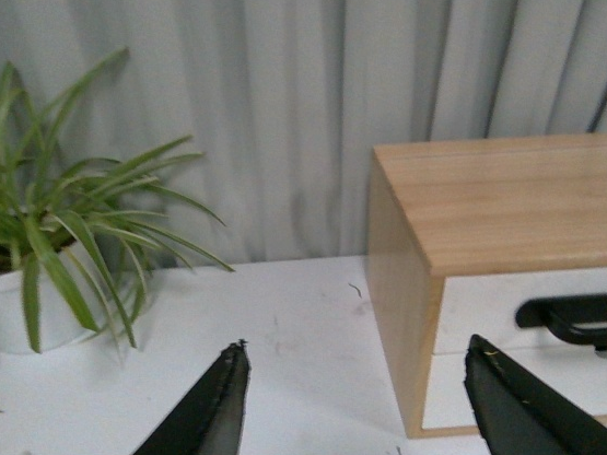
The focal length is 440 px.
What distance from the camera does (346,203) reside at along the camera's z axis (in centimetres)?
63.7

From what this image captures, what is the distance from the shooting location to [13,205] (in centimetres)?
50.5

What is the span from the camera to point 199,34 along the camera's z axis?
520mm

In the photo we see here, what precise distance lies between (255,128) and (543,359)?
0.41 meters

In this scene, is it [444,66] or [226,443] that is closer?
[226,443]

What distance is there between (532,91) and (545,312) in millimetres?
334

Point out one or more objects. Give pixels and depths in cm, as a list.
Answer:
- potted plant (48, 261): 45.1 cm

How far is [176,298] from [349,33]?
41.7cm

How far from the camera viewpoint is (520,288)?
32.0 cm

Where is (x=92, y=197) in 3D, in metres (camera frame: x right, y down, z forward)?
(-0.267, -0.038, 0.551)

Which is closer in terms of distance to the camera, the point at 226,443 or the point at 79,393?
the point at 226,443

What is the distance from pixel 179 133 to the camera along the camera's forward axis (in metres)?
0.57

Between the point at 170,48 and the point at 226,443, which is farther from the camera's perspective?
the point at 170,48

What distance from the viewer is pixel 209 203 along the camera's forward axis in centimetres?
63.3

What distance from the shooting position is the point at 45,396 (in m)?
0.48

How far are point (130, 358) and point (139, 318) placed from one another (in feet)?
0.23

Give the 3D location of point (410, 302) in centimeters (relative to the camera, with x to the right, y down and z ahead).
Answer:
(9.2, 6.4, 37.2)

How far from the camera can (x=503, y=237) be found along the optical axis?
33.5cm
